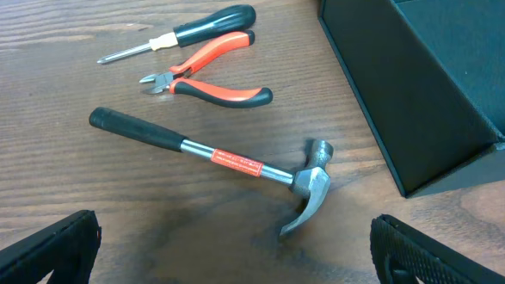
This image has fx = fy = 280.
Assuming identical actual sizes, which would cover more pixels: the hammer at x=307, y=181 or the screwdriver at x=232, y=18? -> the hammer
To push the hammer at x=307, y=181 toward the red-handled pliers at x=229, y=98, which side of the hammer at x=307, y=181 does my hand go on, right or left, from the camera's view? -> right
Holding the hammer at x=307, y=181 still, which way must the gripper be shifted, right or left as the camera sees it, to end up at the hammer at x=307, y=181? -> right
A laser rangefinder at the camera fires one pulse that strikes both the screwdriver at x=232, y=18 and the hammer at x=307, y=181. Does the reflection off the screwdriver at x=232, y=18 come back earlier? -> no
